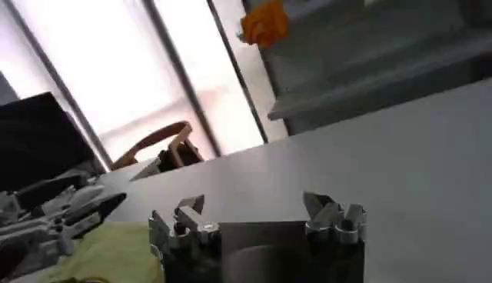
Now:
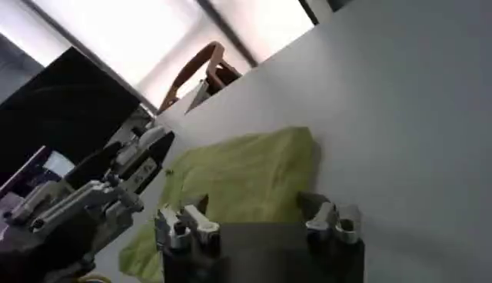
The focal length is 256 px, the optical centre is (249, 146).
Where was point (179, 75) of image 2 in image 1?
[145, 139]
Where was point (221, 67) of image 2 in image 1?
[184, 144]
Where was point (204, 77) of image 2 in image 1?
[166, 148]
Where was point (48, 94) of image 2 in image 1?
[3, 125]
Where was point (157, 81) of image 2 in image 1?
[122, 137]
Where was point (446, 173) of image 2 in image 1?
out of view
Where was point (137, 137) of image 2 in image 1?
[75, 189]
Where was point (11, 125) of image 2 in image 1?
out of view
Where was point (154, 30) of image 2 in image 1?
[137, 94]
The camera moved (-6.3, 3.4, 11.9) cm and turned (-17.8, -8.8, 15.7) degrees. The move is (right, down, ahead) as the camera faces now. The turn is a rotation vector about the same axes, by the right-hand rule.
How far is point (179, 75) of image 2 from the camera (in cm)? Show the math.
Same point in image 1: (145, 139)
Lens distortion: small
Without the rotation = (145, 139) rotated by (17.8, 8.8, -15.7) degrees = (176, 83)
Parallax in y = 83 − 75 = 8 px, too small to triangulate
Estimated depth ≈ 197.5 cm
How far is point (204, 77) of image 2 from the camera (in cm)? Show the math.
Same point in image 1: (166, 148)
Lens distortion: small
Without the rotation = (166, 148) rotated by (17.8, 8.8, -15.7) degrees = (198, 86)
Parallax in y = 86 − 77 = 9 px, too small to triangulate
Estimated depth ≈ 204.6 cm
